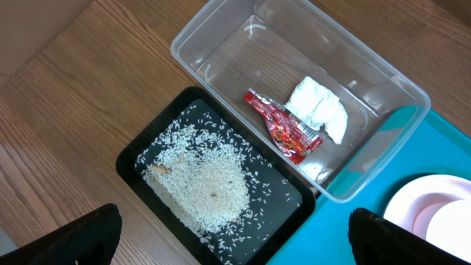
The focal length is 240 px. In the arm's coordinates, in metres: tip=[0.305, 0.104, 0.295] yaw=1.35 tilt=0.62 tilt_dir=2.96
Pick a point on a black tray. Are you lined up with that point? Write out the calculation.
Black tray: at (193, 99)
Going straight down, the gripper lands at: (240, 184)
Gap right in the image ≈ -0.083 m
Gap up in the image ≈ 0.146 m
Image right, in the arm's axes = (cos(yaw), sin(yaw)) = (cos(1.35), sin(1.35)) = (0.219, 0.976)
Image up, in the arm's axes = (-sin(yaw), cos(yaw)) = (-0.976, 0.219)
Move = gap right × image right + gap up × image up = -0.083 × (0.219, 0.976) + 0.146 × (-0.976, 0.219) = (-0.161, -0.049) m
Goal = tip + move = (0.305, 0.104) + (-0.161, -0.049) = (0.144, 0.055) m
Length of the move = √((-0.161)² + (-0.049)²) = 0.168 m
Lined up (within 0.02 m)? 0.168 ≥ 0.02, so no
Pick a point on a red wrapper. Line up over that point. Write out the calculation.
Red wrapper: at (296, 139)
Going straight down, the gripper lands at: (240, 184)
Gap right in the image ≈ 0.085 m
Gap up in the image ≈ 0.070 m
Image right, in the arm's axes = (cos(yaw), sin(yaw)) = (cos(1.35), sin(1.35)) = (0.219, 0.976)
Image up, in the arm's axes = (-sin(yaw), cos(yaw)) = (-0.976, 0.219)
Move = gap right × image right + gap up × image up = 0.085 × (0.219, 0.976) + 0.070 × (-0.976, 0.219) = (-0.050, 0.098) m
Goal = tip + move = (0.305, 0.104) + (-0.050, 0.098) = (0.255, 0.202) m
Length of the move = √((-0.050)² + 0.098²) = 0.110 m
Lined up already (within 0.02 m)? 0.110 ≥ 0.02, so no
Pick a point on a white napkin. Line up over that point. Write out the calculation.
White napkin: at (313, 104)
Going straight down, the gripper lands at: (240, 184)
Gap right in the image ≈ 0.112 m
Gap up in the image ≈ 0.126 m
Image right, in the arm's axes = (cos(yaw), sin(yaw)) = (cos(1.35), sin(1.35)) = (0.219, 0.976)
Image up, in the arm's axes = (-sin(yaw), cos(yaw)) = (-0.976, 0.219)
Move = gap right × image right + gap up × image up = 0.112 × (0.219, 0.976) + 0.126 × (-0.976, 0.219) = (-0.098, 0.137) m
Goal = tip + move = (0.305, 0.104) + (-0.098, 0.137) = (0.207, 0.241) m
Length of the move = √((-0.098)² + 0.137²) = 0.168 m
Lined up already (within 0.02 m)? 0.168 ≥ 0.02, so no
